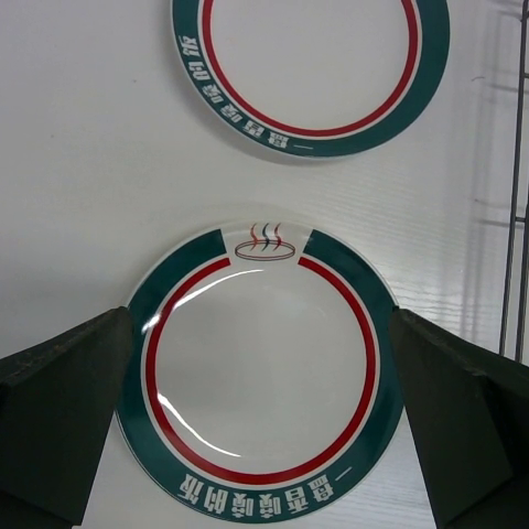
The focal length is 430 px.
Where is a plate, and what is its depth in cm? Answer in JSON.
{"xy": [313, 77], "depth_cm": 31.2}
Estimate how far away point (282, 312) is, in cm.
30.2
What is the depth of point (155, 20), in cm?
30.2
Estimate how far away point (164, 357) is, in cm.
28.8
